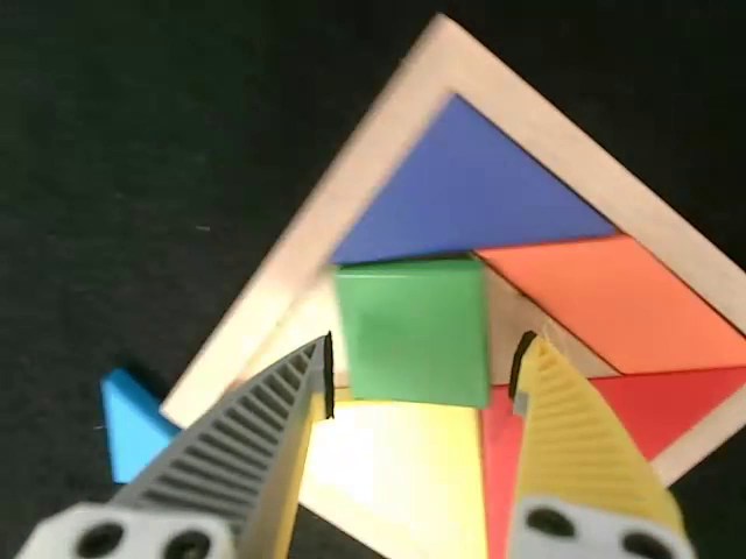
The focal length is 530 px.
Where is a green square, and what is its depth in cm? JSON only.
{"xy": [413, 315], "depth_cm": 12.0}
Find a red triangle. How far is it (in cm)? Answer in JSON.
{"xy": [659, 407], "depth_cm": 13.5}
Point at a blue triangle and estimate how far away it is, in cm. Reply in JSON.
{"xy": [138, 431], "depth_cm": 14.5}
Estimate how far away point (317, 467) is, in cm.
15.0
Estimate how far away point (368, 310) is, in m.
0.123
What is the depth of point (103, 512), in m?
0.072
